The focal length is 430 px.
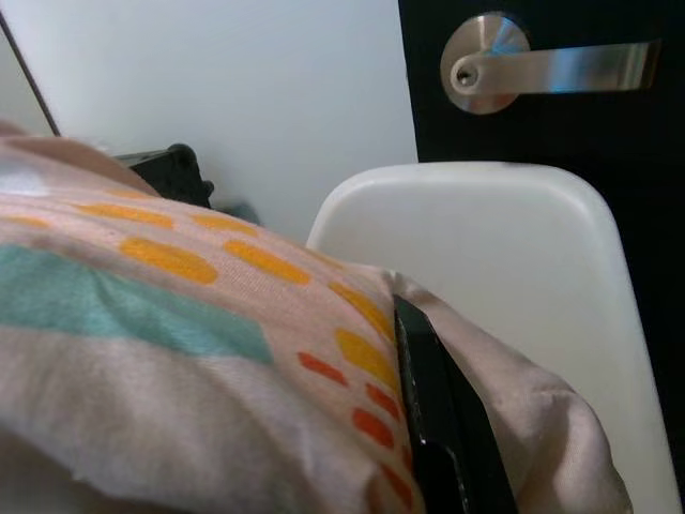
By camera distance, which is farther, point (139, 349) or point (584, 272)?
point (584, 272)

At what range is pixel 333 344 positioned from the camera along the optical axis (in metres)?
0.076

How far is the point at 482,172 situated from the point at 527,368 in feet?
0.846

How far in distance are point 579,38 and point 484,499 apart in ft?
1.060

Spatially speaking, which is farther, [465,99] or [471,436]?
[465,99]

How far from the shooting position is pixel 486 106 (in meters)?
0.338

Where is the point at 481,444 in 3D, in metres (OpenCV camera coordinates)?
(0.023, 0.031, 0.070)

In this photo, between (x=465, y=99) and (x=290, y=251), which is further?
(x=465, y=99)

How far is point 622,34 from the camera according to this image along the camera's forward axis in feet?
0.910

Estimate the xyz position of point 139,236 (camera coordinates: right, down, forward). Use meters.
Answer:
(-0.040, -0.003, 0.084)

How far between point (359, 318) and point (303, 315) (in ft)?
0.048

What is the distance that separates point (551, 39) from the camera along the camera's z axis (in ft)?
0.985

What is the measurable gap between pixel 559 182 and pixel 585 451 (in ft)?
0.852

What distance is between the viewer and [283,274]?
3.51 inches

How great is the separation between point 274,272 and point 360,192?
0.978ft

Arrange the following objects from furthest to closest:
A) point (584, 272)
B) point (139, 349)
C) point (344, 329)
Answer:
point (584, 272) > point (344, 329) > point (139, 349)

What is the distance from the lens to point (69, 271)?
0.066 metres

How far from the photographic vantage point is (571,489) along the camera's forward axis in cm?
8.8

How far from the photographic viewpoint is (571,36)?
294 mm

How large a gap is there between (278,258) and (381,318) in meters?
0.026

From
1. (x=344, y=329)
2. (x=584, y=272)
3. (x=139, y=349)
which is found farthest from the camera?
(x=584, y=272)

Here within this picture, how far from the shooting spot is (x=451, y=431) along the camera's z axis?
0.229ft

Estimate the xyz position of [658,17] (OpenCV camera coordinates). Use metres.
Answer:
(0.193, -0.144, 0.264)
